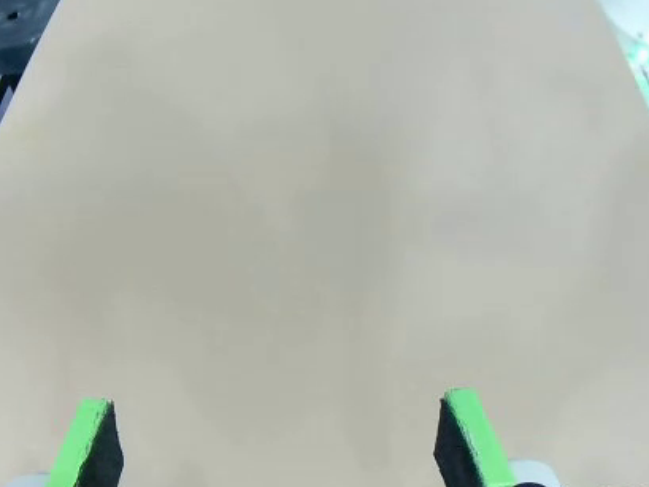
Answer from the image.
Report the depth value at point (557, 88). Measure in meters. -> I'd estimate 0.498 meters.
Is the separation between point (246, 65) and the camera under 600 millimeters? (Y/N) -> Y
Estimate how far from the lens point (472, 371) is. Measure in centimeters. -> 35.3 centimeters from the camera.
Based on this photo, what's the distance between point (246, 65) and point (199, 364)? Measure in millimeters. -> I get 265 millimeters.
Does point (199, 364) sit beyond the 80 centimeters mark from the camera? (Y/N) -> N
